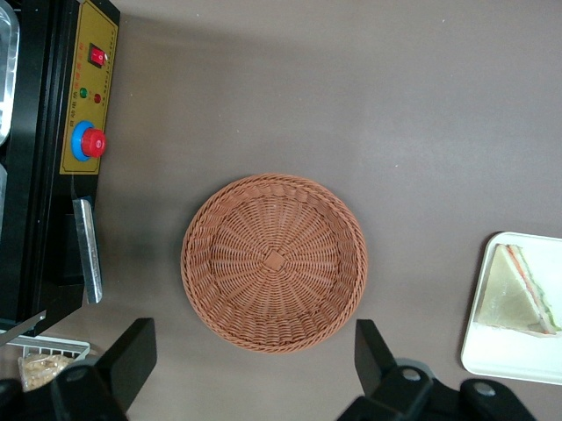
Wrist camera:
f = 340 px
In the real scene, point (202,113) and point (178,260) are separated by 0.251 meters, point to point.
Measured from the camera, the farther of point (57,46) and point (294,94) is point (294,94).
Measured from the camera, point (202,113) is 0.552 meters away.
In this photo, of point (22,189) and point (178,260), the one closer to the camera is point (22,189).
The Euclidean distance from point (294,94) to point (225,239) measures 0.262 meters.
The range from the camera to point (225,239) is 0.570 meters.
